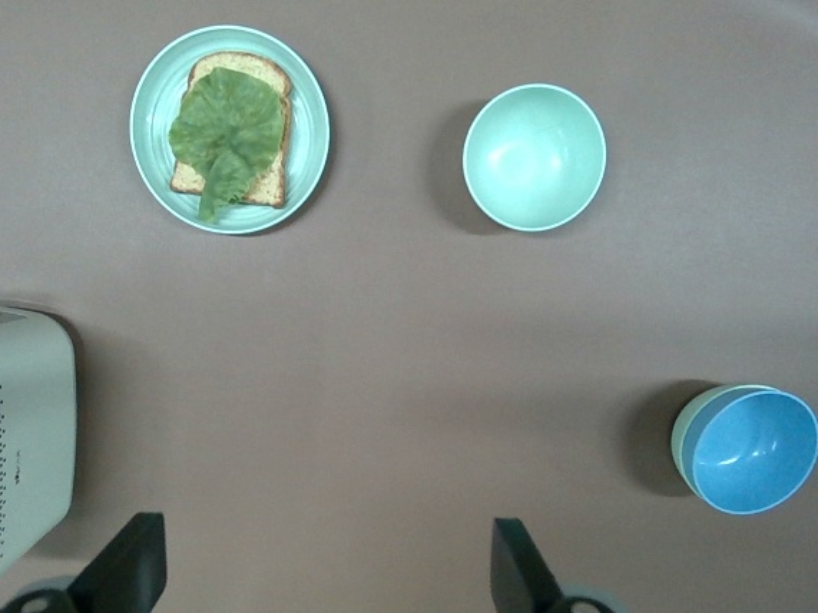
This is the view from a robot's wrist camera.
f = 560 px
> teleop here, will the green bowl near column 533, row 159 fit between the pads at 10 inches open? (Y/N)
Y
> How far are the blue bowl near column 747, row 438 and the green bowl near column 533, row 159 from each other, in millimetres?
379
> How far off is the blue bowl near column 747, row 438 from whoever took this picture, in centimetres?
59.4
